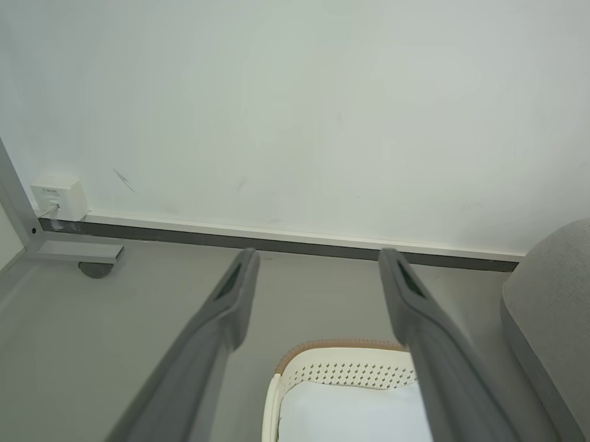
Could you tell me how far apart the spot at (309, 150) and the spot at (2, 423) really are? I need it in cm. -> 71.3
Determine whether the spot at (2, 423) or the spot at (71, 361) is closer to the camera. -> spot at (2, 423)
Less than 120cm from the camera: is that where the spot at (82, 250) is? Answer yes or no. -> Yes
